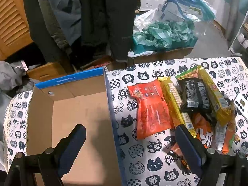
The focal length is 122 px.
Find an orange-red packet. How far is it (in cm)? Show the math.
Location: (151, 110)
Edges: (142, 83), (155, 133)
Span in the image = √((155 − 142)² + (133 − 83)²) = 52 px
Physical span ≈ 13.5 cm
Distance = focal length × physical span ÷ span in the image = 122 × 13.5 ÷ 52 = 31.7 cm
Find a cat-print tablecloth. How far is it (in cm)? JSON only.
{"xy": [146, 172], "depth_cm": 25.3}
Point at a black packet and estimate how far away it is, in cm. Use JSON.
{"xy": [195, 94], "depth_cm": 27.5}
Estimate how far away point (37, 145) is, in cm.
23.2
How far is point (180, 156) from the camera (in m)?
0.227
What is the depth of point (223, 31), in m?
1.150
